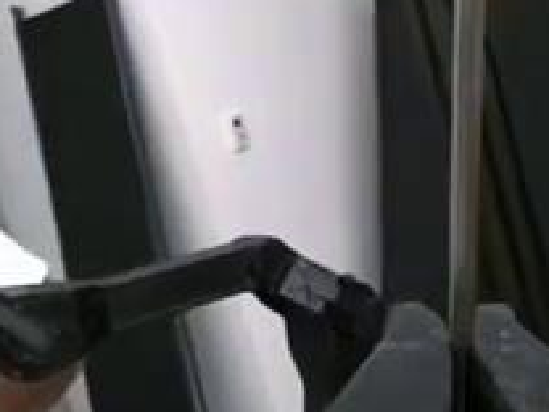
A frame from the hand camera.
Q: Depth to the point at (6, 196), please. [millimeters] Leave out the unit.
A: 3351
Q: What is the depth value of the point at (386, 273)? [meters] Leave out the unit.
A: 3.123
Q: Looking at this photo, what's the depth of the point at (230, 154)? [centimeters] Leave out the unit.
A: 282.6
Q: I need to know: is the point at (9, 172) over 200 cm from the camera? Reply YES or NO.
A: YES
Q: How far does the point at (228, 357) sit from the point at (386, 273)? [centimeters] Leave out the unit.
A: 66.5
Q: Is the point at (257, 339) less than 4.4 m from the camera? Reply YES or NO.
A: YES
